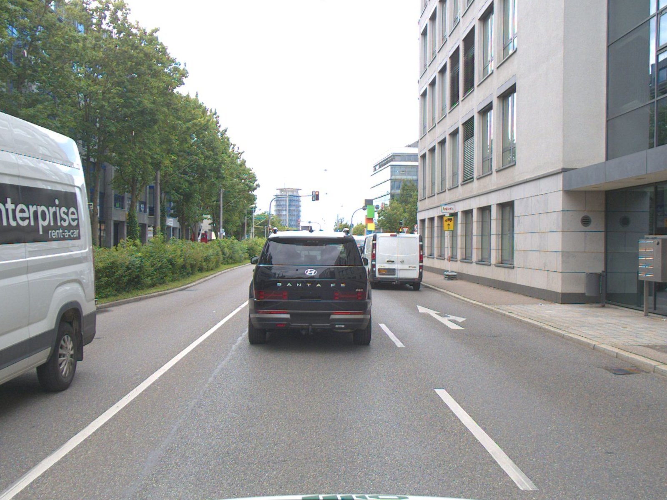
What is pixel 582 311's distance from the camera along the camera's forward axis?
1536cm

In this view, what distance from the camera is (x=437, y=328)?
12.8 metres

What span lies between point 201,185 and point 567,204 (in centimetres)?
4938

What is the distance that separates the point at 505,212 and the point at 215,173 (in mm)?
38564

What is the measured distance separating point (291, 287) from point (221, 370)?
152 centimetres

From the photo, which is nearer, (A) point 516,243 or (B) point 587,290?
(B) point 587,290

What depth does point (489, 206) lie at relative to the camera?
25143mm

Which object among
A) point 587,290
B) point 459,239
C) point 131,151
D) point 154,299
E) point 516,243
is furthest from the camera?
point 131,151

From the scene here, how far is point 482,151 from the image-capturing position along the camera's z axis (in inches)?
1031

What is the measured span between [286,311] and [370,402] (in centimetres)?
273

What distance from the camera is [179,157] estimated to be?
51.2m

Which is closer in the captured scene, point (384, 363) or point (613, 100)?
point (384, 363)

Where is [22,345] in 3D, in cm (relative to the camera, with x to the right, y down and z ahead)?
(-284, 83, 610)

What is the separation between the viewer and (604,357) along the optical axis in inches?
384

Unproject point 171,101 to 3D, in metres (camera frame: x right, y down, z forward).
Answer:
(-10.33, -9.06, 42.75)

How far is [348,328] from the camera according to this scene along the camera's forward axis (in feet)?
30.6

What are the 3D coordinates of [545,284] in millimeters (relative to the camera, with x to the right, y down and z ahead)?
(5835, 915, 18674)

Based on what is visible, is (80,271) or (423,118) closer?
(80,271)

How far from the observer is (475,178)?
87.0ft

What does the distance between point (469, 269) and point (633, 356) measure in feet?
59.2

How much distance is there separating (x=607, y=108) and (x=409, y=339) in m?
9.75

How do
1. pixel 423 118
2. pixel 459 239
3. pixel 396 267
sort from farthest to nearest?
pixel 423 118, pixel 459 239, pixel 396 267

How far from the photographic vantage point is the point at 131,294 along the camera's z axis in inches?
777
